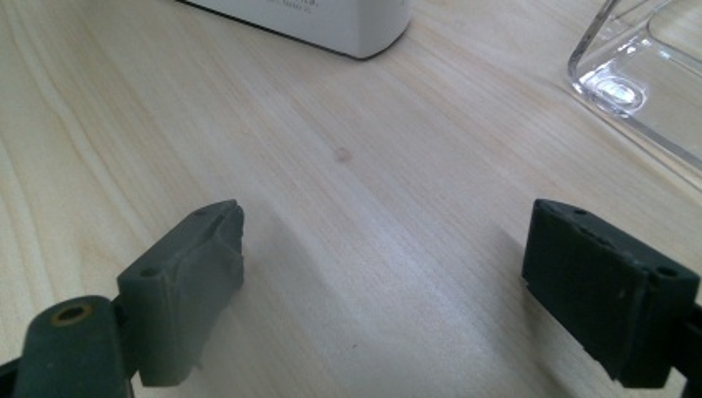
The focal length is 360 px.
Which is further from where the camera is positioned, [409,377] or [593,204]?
[593,204]

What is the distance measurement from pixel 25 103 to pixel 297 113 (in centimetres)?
10.5

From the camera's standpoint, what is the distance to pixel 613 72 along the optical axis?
138mm

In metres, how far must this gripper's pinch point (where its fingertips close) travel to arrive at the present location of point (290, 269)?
0.031

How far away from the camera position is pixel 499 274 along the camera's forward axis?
3.98 inches

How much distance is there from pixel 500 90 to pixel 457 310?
0.085m

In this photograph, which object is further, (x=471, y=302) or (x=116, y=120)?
(x=116, y=120)

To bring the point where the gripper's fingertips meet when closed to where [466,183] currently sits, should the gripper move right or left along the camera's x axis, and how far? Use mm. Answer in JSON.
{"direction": "right", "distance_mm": 28}

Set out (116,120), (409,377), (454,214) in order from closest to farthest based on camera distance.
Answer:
(409,377), (454,214), (116,120)

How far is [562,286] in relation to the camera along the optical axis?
7.6 cm

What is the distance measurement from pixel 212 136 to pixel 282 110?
2.6 cm

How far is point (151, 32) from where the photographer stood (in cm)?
15.6

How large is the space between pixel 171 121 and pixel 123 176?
26 mm

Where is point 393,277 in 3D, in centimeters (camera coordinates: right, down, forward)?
(1.2, 2.2, 10.1)

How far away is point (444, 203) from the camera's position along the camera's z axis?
11.2 cm

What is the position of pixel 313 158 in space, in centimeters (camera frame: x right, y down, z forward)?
(-1.2, -1.3, 12.1)

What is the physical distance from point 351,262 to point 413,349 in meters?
0.028

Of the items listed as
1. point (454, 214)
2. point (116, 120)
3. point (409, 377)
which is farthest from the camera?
point (116, 120)

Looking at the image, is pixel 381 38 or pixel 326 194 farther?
pixel 381 38

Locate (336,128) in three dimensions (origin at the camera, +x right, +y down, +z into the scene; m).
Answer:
(-0.005, -0.025, 0.127)

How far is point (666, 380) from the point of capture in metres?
0.061

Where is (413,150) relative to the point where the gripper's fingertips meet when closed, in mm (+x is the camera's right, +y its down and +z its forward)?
(12, -23, 10)

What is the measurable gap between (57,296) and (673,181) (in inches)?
7.44

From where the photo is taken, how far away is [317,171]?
11.9 centimetres

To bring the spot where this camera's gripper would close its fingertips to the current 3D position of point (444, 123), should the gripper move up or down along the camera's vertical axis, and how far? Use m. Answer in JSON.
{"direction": "up", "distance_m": 0.033}

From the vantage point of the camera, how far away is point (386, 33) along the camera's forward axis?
0.138 m

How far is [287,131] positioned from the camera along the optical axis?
127 millimetres
